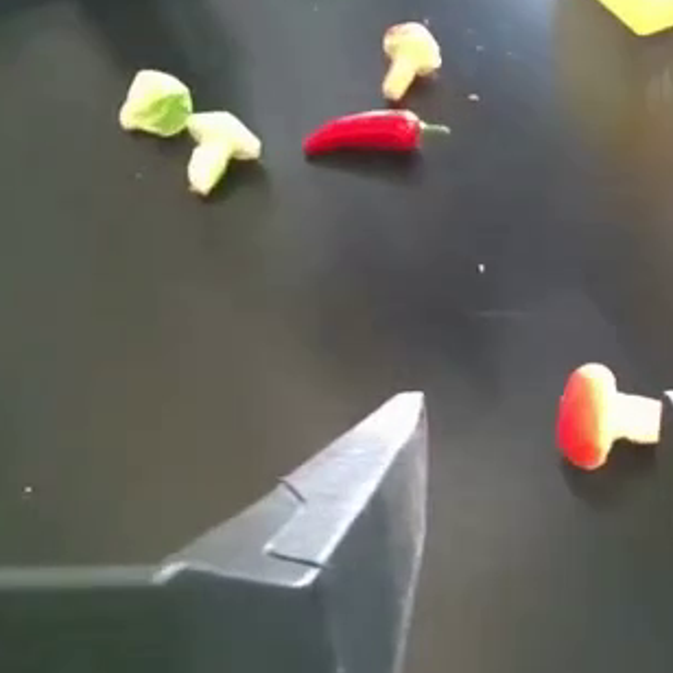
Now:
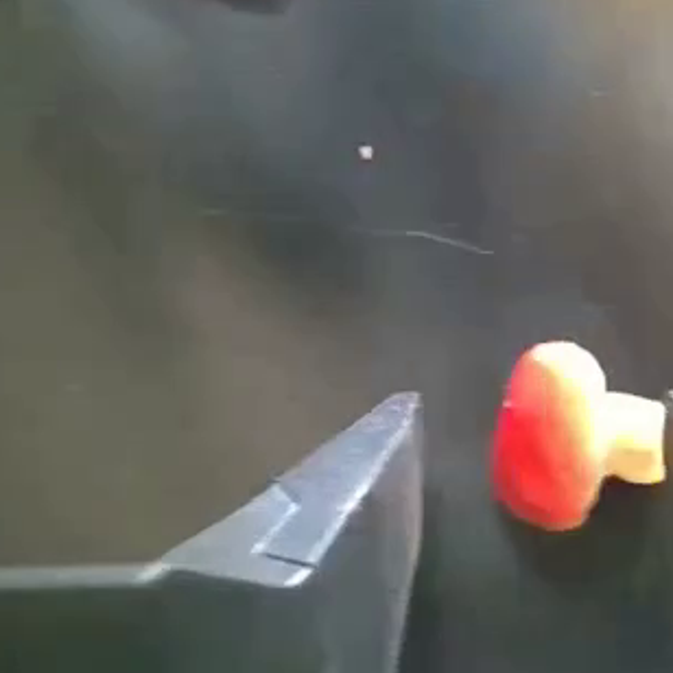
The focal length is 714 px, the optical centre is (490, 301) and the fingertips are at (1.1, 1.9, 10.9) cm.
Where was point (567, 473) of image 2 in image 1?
[594, 428]
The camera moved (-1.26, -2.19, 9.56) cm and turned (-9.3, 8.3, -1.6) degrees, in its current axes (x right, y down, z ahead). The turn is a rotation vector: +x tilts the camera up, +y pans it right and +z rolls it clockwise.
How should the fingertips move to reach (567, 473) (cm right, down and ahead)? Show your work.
In image 1: (594, 428)
Lens distortion: small
Without the rotation = (594, 428) rotated by (9.3, -8.3, 1.6) degrees = (487, 311)
Shift in y = 311 − 473 = -162 px
Pixels from centre = 311 − 301 = 10 px
Depth = (focal length × move down − pixels from centre × move ahead) ÷ shift = (714 × (-2.19) − 10 × 9.56) ÷ (-162) = (-1563.66 − 95.6) ÷ (-162) = -1659.26 ÷ (-162) = 10.2 cm
Right of the camera = (x − centre x) × depth ÷ focal length = (567 − 490) × 10.2 ÷ 714 = 1.1 cm
Down from the camera = (y − centre y) × depth ÷ focal length = (473 − 301) × 10.2 ÷ 714 = 2.5 cm
Offset = (right, down, depth) − fingertips = (1.1, 2.5, 10.2) − (1.1, 1.9, 10.9) = (0.0, 0.6, -0.7) cm
Would closing now pinch that exact spot? yes
